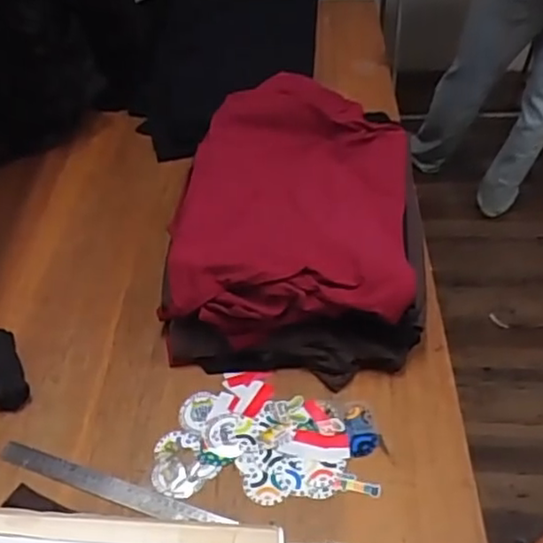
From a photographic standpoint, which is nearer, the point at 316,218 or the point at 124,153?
the point at 316,218

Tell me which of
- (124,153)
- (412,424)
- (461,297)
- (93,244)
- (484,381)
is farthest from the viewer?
(461,297)

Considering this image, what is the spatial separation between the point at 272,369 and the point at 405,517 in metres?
0.26

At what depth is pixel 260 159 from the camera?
111.9 centimetres

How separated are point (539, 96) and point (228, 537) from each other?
6.069 ft

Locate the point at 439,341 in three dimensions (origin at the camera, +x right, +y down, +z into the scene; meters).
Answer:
(0.236, 0.101, 0.925)

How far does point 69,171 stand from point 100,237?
195 mm

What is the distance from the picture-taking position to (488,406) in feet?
5.83

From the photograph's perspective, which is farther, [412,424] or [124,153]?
[124,153]

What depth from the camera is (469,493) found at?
0.76m

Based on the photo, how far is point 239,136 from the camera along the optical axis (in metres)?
1.14

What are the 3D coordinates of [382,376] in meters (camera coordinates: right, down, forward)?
(0.147, 0.141, 0.869)

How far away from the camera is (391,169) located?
3.680 ft

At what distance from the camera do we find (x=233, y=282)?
2.725 ft

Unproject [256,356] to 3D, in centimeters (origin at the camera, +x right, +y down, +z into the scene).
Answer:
(-2.1, 11.7, 88.2)

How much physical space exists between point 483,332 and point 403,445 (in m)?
1.24

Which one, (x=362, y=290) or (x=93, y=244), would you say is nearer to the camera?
(x=362, y=290)

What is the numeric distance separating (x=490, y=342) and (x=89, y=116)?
1284 millimetres

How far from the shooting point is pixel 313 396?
848mm

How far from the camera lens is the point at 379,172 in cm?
111.8

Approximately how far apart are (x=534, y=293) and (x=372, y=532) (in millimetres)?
1556

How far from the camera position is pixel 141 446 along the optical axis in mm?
803

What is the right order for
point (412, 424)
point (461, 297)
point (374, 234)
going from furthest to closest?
point (461, 297) → point (374, 234) → point (412, 424)
